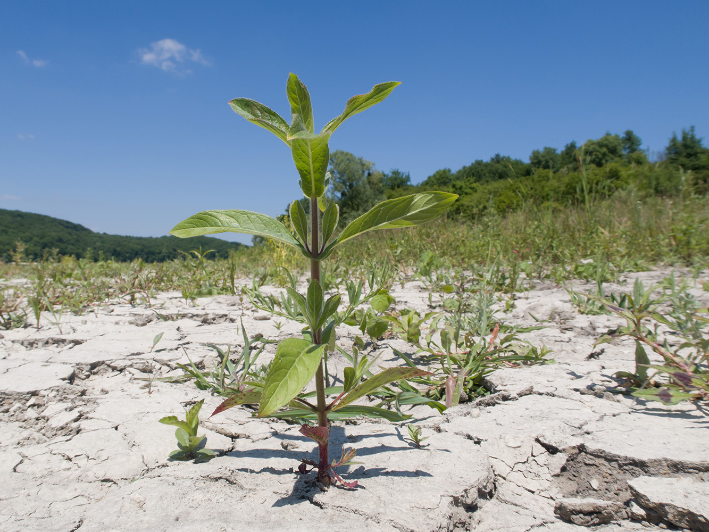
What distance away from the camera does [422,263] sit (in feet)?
13.0

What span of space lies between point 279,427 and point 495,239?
449 centimetres

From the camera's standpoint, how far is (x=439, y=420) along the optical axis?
1405 mm

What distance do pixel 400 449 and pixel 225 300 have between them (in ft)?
8.93

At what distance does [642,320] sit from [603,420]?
1.52m

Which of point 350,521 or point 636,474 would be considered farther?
point 636,474

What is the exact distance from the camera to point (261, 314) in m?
3.03

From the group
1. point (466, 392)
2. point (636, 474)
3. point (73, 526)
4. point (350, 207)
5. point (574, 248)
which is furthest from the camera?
point (350, 207)

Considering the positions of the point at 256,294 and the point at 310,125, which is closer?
the point at 310,125

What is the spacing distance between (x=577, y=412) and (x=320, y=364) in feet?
3.35

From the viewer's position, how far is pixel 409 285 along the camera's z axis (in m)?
3.95

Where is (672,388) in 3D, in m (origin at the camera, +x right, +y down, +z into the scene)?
(1.15, 0.44, 1.34)

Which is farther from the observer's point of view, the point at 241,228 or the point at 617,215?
the point at 617,215

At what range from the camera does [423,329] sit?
2470mm

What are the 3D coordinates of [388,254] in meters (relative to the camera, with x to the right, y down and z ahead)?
(0.45, -0.15, 4.87)

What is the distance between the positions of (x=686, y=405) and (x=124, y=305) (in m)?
3.83

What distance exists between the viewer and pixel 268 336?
7.95ft

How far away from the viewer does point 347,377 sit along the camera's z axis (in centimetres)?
100

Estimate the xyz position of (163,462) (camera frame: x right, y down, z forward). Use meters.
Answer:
(-0.58, 0.59, 1.12)

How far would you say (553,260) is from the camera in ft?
15.3

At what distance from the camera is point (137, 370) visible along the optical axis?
75.1 inches

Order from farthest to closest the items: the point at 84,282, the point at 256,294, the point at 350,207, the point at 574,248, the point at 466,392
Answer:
1. the point at 350,207
2. the point at 574,248
3. the point at 84,282
4. the point at 256,294
5. the point at 466,392

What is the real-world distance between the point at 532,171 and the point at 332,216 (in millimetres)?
47994
